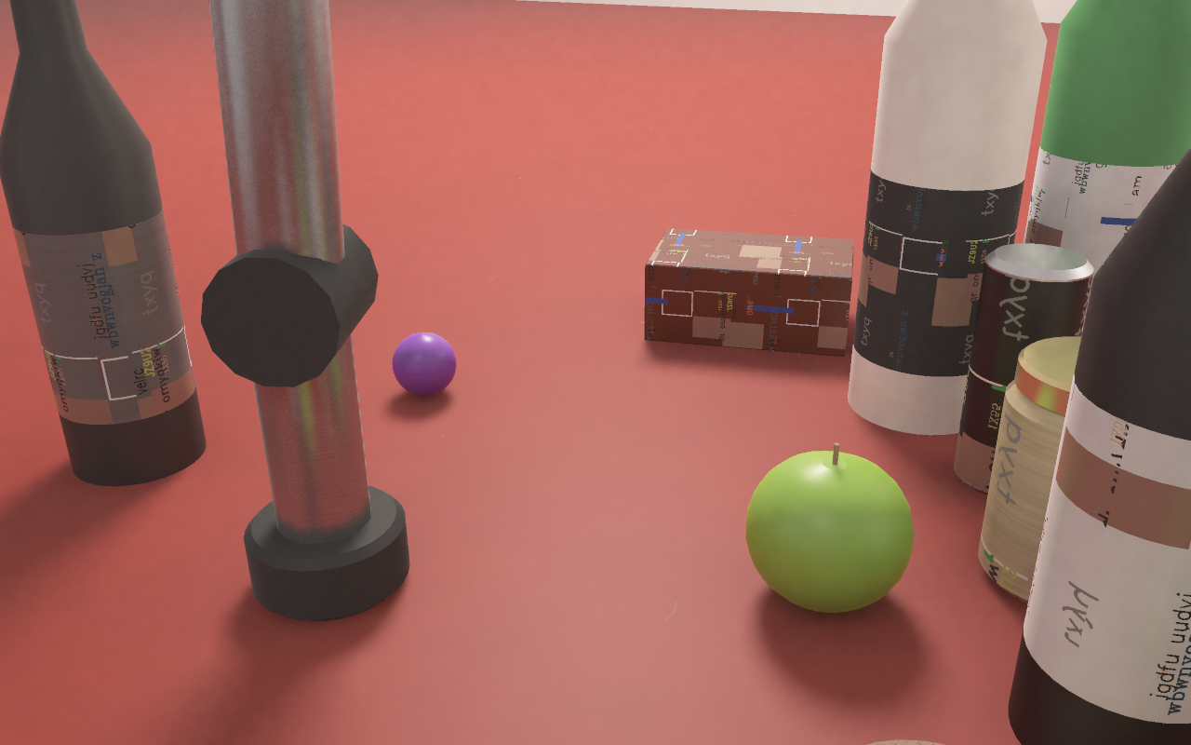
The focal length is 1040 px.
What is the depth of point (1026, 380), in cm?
46.3
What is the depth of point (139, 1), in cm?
363.0
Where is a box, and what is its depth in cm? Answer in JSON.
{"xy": [750, 291], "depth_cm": 75.6}
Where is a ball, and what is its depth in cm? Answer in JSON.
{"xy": [424, 363], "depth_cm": 68.1}
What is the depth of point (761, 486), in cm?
48.4
